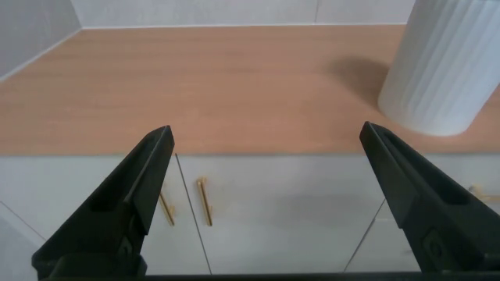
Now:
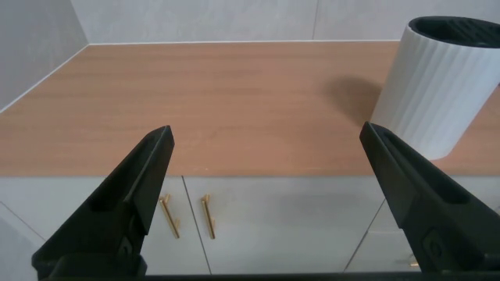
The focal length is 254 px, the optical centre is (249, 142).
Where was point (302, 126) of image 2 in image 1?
[306, 103]
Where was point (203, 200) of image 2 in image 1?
[199, 182]
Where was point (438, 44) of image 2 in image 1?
[460, 0]
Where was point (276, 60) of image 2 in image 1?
[277, 42]
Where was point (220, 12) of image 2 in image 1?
out of view
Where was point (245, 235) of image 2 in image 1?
[245, 223]
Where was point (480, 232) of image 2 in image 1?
on the gripper
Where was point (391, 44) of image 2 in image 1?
[398, 27]
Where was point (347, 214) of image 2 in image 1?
[353, 199]
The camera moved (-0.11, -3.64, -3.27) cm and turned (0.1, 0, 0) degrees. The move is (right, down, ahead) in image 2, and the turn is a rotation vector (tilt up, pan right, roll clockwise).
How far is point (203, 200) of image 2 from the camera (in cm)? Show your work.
Same point in image 1: (199, 182)
Lens distortion: small
Corrected for the turn = (199, 182) rotated by (-0.1, 0, 0) degrees = (199, 182)
Disparity in y = 182 - 200 = -18 px
Pixels from centre = 182 - 142 = 40 px
Depth = (focal length · move down - pixels from centre · move ahead) / disparity = (254 · (-3.64) - 40 · (-3.27)) / (-18) = (-924.56 - (-130.8)) / (-18) = -793.76 / (-18) = 44.1 cm
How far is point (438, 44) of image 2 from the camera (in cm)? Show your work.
Same point in image 1: (460, 0)
Lens distortion: small
Corrected for the turn = (460, 0) rotated by (-0.1, 0, 0) degrees = (460, 1)
Disparity in y = 1 - 44 = -43 px
Pixels from centre = 1 - 142 = -141 px
Depth = (focal length · move down - pixels from centre · move ahead) / disparity = (254 · (-3.64) - (-141) · (-3.27)) / (-43) = (-924.56 - 461.07) / (-43) = -1385.63 / (-43) = 32.2 cm
